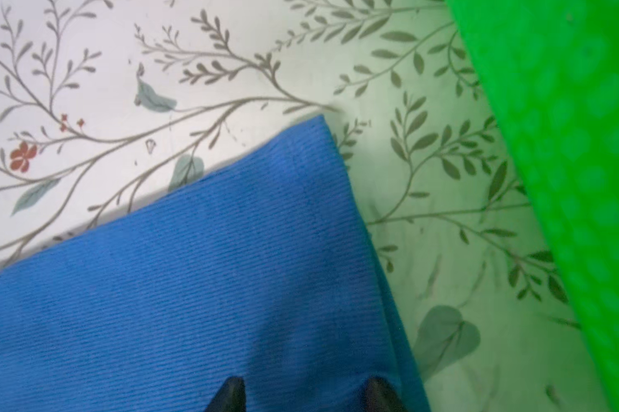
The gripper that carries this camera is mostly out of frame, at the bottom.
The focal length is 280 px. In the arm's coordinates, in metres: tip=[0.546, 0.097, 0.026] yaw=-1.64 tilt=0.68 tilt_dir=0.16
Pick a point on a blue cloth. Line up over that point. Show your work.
Blue cloth: at (74, 358)
Spot straight below the gripper: (304, 389)
Offset right in the image ≈ -0.098 m
Offset up in the image ≈ 0.006 m
Image right, in the arm's axes = (cos(yaw), sin(yaw)) = (cos(-1.64), sin(-1.64)) = (-0.069, -0.998)
Image up, in the arm's axes = (-sin(yaw), cos(yaw)) = (0.998, -0.069)
Move = offset right × image right + offset up × image up = -0.098 × (-0.069, -0.998) + 0.006 × (0.998, -0.069) = (0.013, 0.097) m
Goal = tip + move = (0.546, 0.097) + (0.013, 0.097) = (0.559, 0.194) m
Length of the move = √(0.013² + 0.097²) = 0.098 m
Already lined up (within 0.02 m)? 0.098 ≥ 0.02, so no
